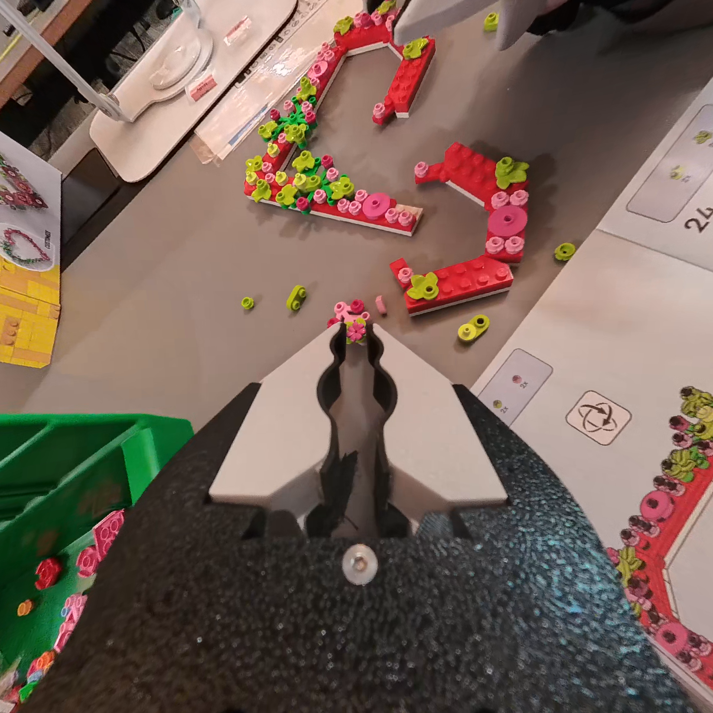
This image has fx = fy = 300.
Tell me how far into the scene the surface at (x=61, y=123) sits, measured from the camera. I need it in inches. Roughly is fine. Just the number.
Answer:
93
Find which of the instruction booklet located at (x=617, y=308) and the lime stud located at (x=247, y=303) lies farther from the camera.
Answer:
lime stud
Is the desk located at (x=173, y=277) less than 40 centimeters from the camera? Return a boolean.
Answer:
true
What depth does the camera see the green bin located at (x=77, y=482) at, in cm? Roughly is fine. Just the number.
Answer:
14
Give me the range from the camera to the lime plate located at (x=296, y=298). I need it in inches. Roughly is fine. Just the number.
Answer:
7
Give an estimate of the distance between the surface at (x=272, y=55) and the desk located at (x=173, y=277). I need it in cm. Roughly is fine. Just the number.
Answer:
21
